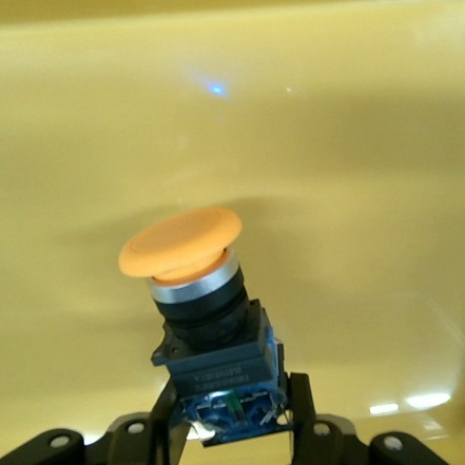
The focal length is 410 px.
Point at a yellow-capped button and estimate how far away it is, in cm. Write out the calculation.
Location: (180, 247)
Edge pixels: (122, 270), (241, 226)
Size in the image = sqrt((241 - 122)**2 + (270 - 226)**2) = 127 px
Real size ~ 3.8 cm
Distance from the camera = focal length * real size / size in the image = 410 * 3.8 / 127 = 12.3 cm
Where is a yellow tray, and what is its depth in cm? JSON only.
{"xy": [404, 147], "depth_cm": 15.9}
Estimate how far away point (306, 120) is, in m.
0.152
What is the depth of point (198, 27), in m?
0.136
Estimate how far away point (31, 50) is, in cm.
13.5
